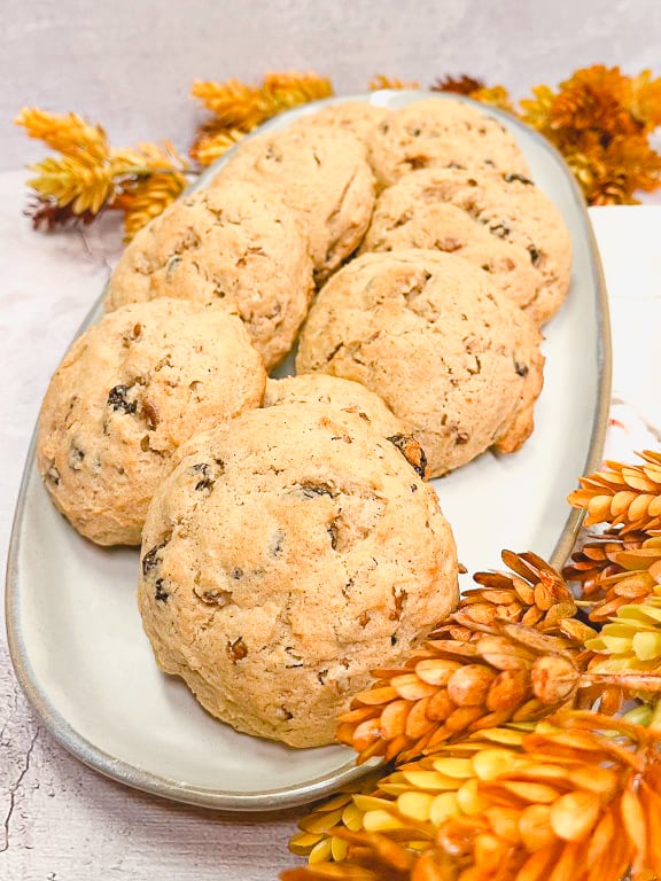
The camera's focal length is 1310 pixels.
**How much jaw opening does the cookie near (x=292, y=567) require? No need to be exact.**
8 centimetres

**narrower than 40 centimetres, the oval ceramic platter near (x=99, y=585)? Reply YES or NO.**
YES

**Quick one: depth of the cookie near (x=292, y=567)? No need to be exact.**
30 centimetres

